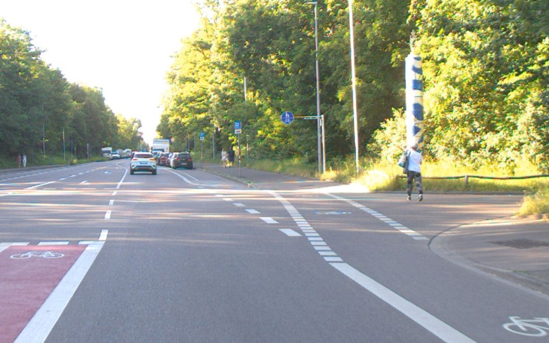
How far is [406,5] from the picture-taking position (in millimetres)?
45762

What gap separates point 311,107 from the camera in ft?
165

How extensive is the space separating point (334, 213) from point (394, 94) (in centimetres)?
2403

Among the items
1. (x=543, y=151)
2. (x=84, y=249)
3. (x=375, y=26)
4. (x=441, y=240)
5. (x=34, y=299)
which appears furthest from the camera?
(x=375, y=26)

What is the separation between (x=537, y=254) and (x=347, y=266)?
276 cm

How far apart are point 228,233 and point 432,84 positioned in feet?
89.9

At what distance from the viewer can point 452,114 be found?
36.2 meters

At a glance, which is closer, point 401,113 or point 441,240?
point 441,240

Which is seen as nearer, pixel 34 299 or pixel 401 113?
pixel 34 299

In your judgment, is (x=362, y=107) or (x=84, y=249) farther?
(x=362, y=107)

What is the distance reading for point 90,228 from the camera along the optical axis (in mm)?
17365

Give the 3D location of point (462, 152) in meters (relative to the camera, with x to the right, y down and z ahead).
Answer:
(7.73, -0.75, 38.23)

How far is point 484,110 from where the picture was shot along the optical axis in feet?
117

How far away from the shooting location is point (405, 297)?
9703 millimetres

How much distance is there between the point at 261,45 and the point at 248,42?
3.05 ft

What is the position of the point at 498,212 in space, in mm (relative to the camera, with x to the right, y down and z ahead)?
(5052, 890, 21123)

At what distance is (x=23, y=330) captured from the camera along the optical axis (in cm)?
756

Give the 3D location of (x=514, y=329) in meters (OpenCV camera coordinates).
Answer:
(2.06, 1.29, 8.07)

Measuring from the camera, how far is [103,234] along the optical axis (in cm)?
1600

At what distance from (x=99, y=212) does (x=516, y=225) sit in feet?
31.9

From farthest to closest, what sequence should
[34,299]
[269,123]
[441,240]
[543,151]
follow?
[269,123]
[543,151]
[441,240]
[34,299]

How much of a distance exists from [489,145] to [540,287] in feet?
86.3

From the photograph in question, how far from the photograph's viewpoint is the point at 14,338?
727 cm
